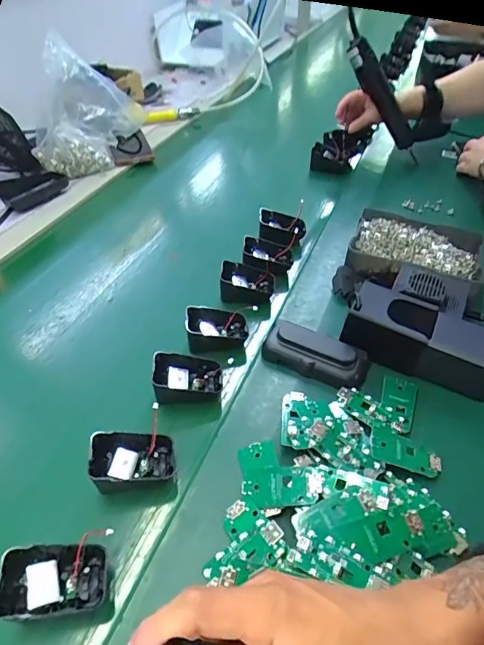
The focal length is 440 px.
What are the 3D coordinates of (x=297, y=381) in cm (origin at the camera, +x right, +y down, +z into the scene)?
(5.7, 6.1, 45.0)

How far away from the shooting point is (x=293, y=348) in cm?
45.1

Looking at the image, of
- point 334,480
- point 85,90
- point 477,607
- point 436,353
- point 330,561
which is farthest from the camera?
point 85,90

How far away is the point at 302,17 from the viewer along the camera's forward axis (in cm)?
171.0

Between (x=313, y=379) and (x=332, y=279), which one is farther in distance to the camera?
(x=332, y=279)

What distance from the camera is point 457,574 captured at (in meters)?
0.26

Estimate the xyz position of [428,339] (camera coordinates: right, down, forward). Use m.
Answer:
(0.180, 0.017, 0.424)

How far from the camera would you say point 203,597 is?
0.683 ft

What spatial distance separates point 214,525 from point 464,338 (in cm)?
29.5

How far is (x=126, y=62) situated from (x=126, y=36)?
0.08m

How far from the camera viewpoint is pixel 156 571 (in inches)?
12.69

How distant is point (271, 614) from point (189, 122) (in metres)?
1.02

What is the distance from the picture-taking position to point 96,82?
742mm

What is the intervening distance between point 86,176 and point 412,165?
0.60 meters

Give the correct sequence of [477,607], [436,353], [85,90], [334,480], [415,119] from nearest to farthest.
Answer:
[477,607] → [334,480] → [436,353] → [85,90] → [415,119]

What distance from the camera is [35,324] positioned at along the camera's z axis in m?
0.55

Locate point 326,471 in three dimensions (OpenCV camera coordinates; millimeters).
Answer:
(70, 123, 364)

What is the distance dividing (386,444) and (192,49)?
1.28m

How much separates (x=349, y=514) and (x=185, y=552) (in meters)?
0.13

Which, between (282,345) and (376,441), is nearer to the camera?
(376,441)

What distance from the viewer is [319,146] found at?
80.4 cm

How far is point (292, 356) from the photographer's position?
0.45m

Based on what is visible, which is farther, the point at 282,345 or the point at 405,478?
the point at 282,345
